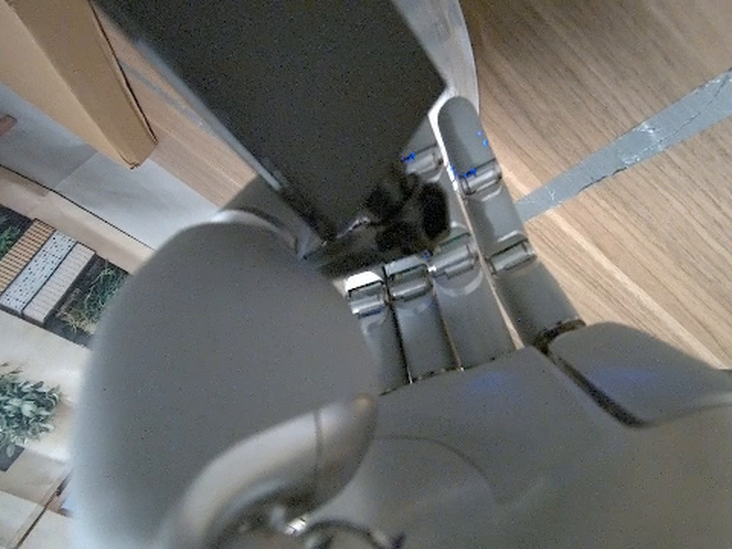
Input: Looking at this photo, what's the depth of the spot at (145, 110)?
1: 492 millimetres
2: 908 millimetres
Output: 1
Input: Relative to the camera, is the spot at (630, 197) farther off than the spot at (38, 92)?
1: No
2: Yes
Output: 1
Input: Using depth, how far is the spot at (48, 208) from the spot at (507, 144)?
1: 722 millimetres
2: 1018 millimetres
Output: 1
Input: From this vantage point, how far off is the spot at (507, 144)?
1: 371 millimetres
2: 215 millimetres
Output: 2
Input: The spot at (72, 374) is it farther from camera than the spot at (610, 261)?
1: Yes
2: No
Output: 1
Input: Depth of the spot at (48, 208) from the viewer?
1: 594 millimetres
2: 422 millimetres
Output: 1
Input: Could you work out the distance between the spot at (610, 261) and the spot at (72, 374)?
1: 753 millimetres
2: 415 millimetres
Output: 1
